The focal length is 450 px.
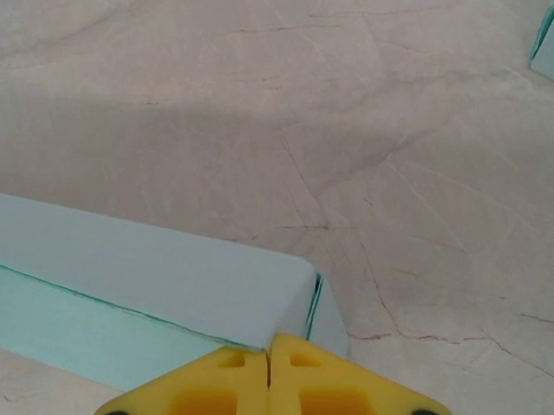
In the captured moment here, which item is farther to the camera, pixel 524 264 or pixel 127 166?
pixel 127 166

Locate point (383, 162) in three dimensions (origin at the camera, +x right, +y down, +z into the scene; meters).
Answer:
(0.051, -0.022, 0.218)

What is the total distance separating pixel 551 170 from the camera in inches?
7.83

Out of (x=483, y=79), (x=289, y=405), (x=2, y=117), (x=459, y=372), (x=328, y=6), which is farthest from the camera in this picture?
(x=2, y=117)

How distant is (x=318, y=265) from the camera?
8.46 inches

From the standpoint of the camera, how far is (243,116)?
24.2cm

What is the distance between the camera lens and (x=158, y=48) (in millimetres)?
267

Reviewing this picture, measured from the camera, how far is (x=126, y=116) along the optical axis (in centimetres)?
26.2

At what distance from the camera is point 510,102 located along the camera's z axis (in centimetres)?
20.9

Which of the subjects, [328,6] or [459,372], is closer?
[459,372]

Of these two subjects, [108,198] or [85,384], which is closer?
[85,384]

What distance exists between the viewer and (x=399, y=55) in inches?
8.98

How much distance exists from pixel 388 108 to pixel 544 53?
6.9 cm

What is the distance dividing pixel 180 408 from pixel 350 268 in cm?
14.9

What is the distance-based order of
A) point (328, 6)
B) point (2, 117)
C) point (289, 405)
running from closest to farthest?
point (289, 405) → point (328, 6) → point (2, 117)

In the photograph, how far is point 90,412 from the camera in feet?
0.744

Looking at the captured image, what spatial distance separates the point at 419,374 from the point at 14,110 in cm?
28.4

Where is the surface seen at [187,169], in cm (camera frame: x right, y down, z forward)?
(-4.9, -2.1, 24.4)

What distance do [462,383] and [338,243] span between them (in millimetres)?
77

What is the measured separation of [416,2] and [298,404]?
22.4cm

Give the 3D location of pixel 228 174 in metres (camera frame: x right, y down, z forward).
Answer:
(-0.026, -0.017, 0.237)

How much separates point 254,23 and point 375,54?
73 mm

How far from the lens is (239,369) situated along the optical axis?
0.076m
